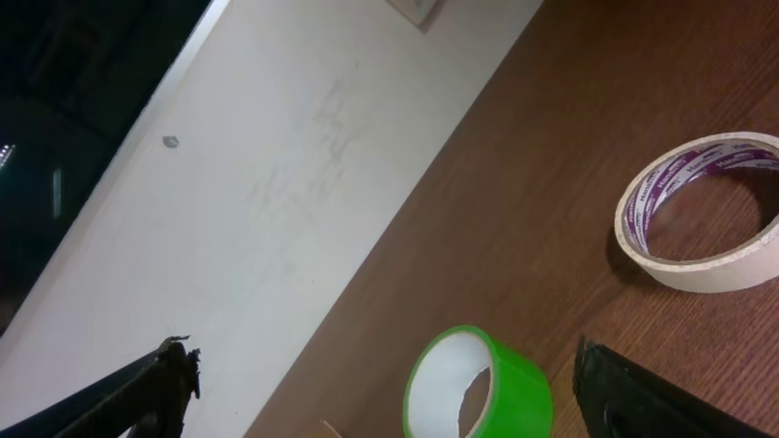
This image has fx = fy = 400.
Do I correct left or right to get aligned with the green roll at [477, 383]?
Right, as far as I can tell.
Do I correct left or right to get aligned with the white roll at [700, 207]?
Right, as far as I can tell.
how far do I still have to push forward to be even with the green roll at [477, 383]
It's 154 mm.
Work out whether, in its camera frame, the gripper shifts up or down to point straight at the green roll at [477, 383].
That's a move down.
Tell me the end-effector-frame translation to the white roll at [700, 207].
Move the gripper 191 mm right, 22 mm down and 150 mm forward.
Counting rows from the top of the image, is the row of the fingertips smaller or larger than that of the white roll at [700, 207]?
The row number is larger for the fingertips.
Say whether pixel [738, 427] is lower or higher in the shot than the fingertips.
Pixel [738, 427] is lower in the shot.
